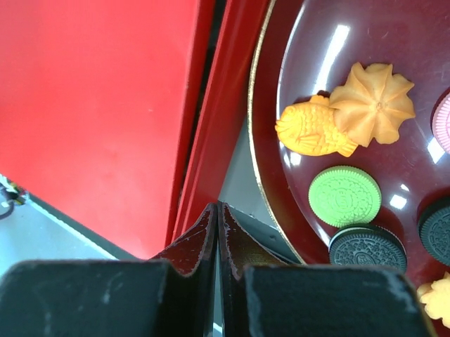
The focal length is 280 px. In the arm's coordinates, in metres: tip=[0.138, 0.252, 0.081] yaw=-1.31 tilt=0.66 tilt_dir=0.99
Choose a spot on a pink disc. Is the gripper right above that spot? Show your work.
Pink disc: pixel (441, 119)
Going straight down, the gripper lands at: (250, 177)
Error right in the image: about 0.098 m
Error up in the image: about 0.047 m
Image right, in the arm's axes = (cos(yaw), sin(yaw)) = (cos(-1.31), sin(-1.31)) = (0.258, -0.966)
Image up, in the arm's axes = (-sin(yaw), cos(yaw)) = (0.966, 0.258)
Move = error right * image right + error up * image up = 0.098 * (0.258, -0.966) + 0.047 * (0.966, 0.258) = (0.071, -0.083) m
New position = tip + move = (0.138, 0.252) + (0.071, -0.083) = (0.209, 0.169) m
Length of the move = sqrt(0.071^2 + (-0.083)^2) = 0.109 m
Lined up (within 0.02 m)? 0.109 >= 0.02, so no
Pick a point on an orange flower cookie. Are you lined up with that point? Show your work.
Orange flower cookie: pixel (433, 294)
Going straight down, the gripper lands at: (250, 177)
Error right in the image: about 0.122 m
Error up in the image: about -0.060 m
Image right, in the arm's axes = (cos(yaw), sin(yaw)) = (cos(-1.31), sin(-1.31)) = (0.258, -0.966)
Image up, in the arm's axes = (-sin(yaw), cos(yaw)) = (0.966, 0.258)
Move = error right * image right + error up * image up = 0.122 * (0.258, -0.966) + (-0.060) * (0.966, 0.258) = (-0.026, -0.133) m
New position = tip + move = (0.138, 0.252) + (-0.026, -0.133) = (0.112, 0.119) m
Length of the move = sqrt((-0.026)^2 + (-0.133)^2) = 0.136 m
Lined up (within 0.02 m)? 0.136 >= 0.02, so no
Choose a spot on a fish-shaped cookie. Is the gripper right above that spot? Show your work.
Fish-shaped cookie: pixel (306, 130)
Going straight down, the gripper lands at: (250, 177)
Error right in the image: about 0.032 m
Error up in the image: about 0.036 m
Image right, in the arm's axes = (cos(yaw), sin(yaw)) = (cos(-1.31), sin(-1.31)) = (0.258, -0.966)
Image up, in the arm's axes = (-sin(yaw), cos(yaw)) = (0.966, 0.258)
Move = error right * image right + error up * image up = 0.032 * (0.258, -0.966) + 0.036 * (0.966, 0.258) = (0.043, -0.022) m
New position = tip + move = (0.138, 0.252) + (0.043, -0.022) = (0.181, 0.230) m
Length of the move = sqrt(0.043^2 + (-0.022)^2) = 0.048 m
Lined up (within 0.02 m)? 0.048 >= 0.02, so no
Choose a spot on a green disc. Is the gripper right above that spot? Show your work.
Green disc: pixel (344, 196)
Going straight down, the gripper lands at: (250, 177)
Error right in the image: about 0.060 m
Error up in the image: about -0.008 m
Image right, in the arm's axes = (cos(yaw), sin(yaw)) = (cos(-1.31), sin(-1.31)) = (0.258, -0.966)
Image up, in the arm's axes = (-sin(yaw), cos(yaw)) = (0.966, 0.258)
Move = error right * image right + error up * image up = 0.060 * (0.258, -0.966) + (-0.008) * (0.966, 0.258) = (0.008, -0.060) m
New position = tip + move = (0.138, 0.252) + (0.008, -0.060) = (0.146, 0.192) m
Length of the move = sqrt(0.008^2 + (-0.060)^2) = 0.061 m
Lined up (within 0.02 m)? 0.061 >= 0.02, so no
